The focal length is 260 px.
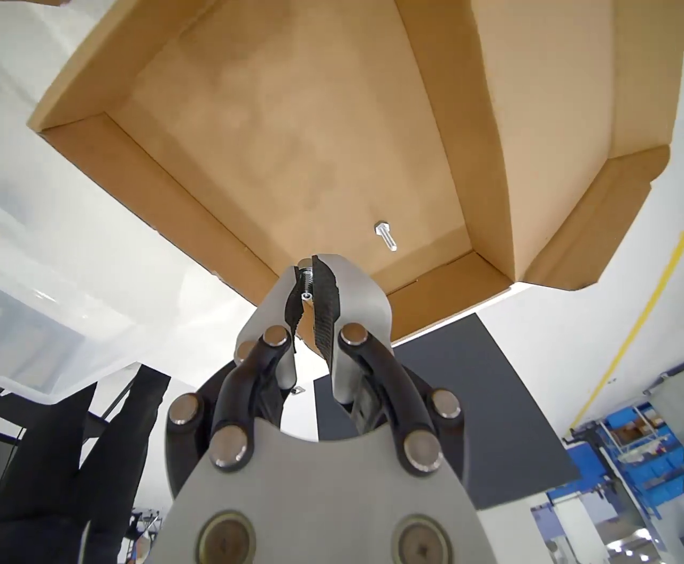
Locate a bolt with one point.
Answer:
(306, 279)

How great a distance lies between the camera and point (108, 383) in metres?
1.447

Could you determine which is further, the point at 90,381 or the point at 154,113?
the point at 90,381

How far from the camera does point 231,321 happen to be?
0.332 metres

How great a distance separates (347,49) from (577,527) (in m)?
6.619

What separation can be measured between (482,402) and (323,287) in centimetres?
92.0

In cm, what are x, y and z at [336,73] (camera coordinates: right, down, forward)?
(0.6, -14.2, 17.4)

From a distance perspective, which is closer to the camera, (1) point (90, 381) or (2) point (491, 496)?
(1) point (90, 381)

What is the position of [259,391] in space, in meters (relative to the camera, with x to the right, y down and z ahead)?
(-0.020, 0.033, 0.073)

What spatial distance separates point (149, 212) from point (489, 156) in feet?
0.762

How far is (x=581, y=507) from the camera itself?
3.568 meters

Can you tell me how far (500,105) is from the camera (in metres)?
0.140

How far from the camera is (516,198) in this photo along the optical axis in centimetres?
18.3

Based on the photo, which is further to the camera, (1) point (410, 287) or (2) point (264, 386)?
(1) point (410, 287)

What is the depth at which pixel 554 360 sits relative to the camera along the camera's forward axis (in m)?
2.218

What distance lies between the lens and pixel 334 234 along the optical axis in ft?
0.850

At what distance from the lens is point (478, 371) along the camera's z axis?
33.35 inches

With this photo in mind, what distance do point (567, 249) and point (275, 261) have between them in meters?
0.296
